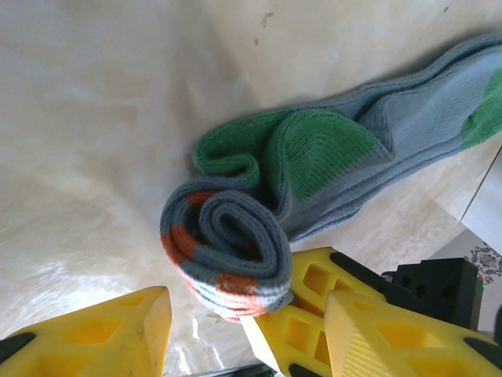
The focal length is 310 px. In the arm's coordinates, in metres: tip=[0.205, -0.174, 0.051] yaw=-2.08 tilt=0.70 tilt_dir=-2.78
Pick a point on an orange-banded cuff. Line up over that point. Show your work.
Orange-banded cuff: at (237, 283)
Going straight down, the gripper lands at: (190, 212)
Offset right in the picture ≈ -0.002 m
Offset up in the picture ≈ 0.014 m (as if seen from straight overhead; perspective puts the point's pixel below the landing spot)
Picture right, in the arm's axes = (cos(yaw), sin(yaw)) = (cos(-2.08), sin(-2.08)) = (-0.487, -0.873)
Picture up, in the arm's axes = (-sin(yaw), cos(yaw)) = (0.873, -0.487)
Move = offset right * picture right + offset up * picture up = -0.002 * (-0.487, -0.873) + 0.014 * (0.873, -0.487) = (0.013, -0.005) m
New position = tip + move = (0.205, -0.174) + (0.013, -0.005) = (0.218, -0.179) m
Distance to move = sqrt(0.013^2 + (-0.005)^2) = 0.014 m
Lined up to begin with (within 0.02 m)? 0.014 < 0.02, so yes
